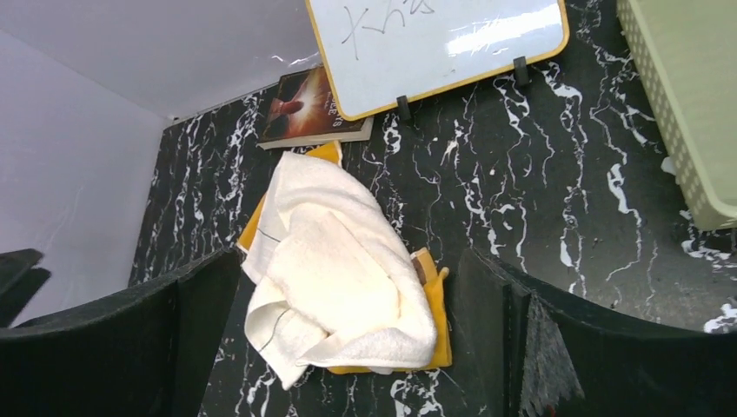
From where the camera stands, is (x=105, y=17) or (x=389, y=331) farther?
(x=105, y=17)

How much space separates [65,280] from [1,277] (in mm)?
418

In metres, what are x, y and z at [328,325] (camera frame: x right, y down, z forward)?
(-0.046, 0.129, 0.429)

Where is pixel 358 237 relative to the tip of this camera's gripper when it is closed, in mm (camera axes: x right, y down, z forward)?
(-5, 14, 322)

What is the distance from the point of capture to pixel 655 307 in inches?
12.86

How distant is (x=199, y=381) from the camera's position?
0.371ft

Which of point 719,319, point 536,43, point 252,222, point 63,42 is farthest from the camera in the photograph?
point 63,42

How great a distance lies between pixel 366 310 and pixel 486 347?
1.040 feet

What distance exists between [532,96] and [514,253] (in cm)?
19.0

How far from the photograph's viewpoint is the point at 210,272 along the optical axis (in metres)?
0.122

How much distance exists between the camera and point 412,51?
0.476 m

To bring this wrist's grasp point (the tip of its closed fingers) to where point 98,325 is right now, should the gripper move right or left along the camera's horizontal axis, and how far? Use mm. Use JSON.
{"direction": "left", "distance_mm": 45}

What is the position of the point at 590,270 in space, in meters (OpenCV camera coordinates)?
(0.213, 0.056, 0.360)

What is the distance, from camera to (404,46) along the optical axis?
0.478m

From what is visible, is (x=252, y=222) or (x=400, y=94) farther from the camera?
(x=252, y=222)

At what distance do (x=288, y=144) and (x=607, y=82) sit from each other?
44.3cm

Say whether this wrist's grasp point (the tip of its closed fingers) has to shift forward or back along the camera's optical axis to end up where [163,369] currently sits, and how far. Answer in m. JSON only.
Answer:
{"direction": "back", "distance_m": 0.057}

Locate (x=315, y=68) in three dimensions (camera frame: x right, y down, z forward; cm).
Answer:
(-9.0, -24.4, 63.5)

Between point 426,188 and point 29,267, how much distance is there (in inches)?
16.06

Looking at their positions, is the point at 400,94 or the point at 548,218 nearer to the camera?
the point at 548,218

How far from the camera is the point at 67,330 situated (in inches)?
2.67

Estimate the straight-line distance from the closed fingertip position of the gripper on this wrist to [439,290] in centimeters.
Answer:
26.5

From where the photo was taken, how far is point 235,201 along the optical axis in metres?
0.641

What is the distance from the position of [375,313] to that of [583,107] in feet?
1.062

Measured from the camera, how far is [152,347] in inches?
3.43

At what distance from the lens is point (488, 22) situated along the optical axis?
17.12 inches

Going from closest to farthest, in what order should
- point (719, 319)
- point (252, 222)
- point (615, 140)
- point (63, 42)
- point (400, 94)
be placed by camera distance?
1. point (719, 319)
2. point (615, 140)
3. point (400, 94)
4. point (252, 222)
5. point (63, 42)
